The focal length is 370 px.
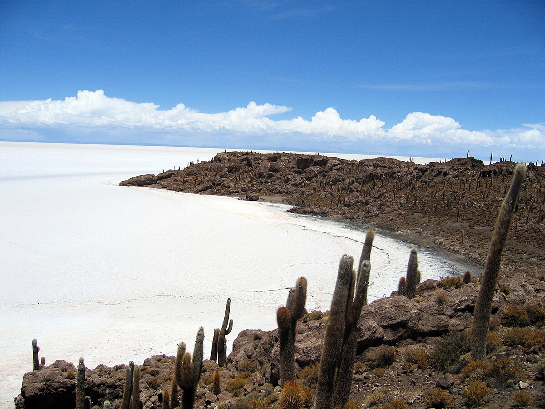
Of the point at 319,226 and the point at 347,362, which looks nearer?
the point at 347,362

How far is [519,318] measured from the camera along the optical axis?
980 centimetres

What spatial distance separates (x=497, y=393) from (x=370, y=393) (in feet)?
7.86

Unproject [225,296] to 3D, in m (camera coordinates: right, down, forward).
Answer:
(-2.34, 4.60, 18.39)

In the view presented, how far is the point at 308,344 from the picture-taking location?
32.0 feet

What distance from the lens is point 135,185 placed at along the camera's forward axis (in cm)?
5766

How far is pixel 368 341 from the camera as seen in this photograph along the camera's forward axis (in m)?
9.41

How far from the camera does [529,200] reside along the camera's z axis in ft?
109

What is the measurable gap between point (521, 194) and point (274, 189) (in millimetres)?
29193

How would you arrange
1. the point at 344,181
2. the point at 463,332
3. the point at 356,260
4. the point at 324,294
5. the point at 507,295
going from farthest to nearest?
the point at 344,181, the point at 356,260, the point at 324,294, the point at 507,295, the point at 463,332

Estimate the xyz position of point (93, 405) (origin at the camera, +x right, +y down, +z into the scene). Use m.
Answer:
(-4.86, 5.45, 10.05)

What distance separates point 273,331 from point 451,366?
4.96m

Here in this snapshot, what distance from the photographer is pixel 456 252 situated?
89.0 ft

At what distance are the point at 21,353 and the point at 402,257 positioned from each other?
71.0 feet

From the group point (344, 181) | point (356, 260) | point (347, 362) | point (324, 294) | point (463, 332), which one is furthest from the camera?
point (344, 181)

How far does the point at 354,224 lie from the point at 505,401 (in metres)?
30.5

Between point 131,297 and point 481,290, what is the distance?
15.2m

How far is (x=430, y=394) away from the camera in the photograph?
700cm

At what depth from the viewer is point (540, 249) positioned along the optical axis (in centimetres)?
2591

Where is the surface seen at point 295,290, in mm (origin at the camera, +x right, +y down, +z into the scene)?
(549, 2009, 8672)

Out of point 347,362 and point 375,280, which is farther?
point 375,280

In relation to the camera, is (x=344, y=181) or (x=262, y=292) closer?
(x=262, y=292)

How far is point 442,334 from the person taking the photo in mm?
9781
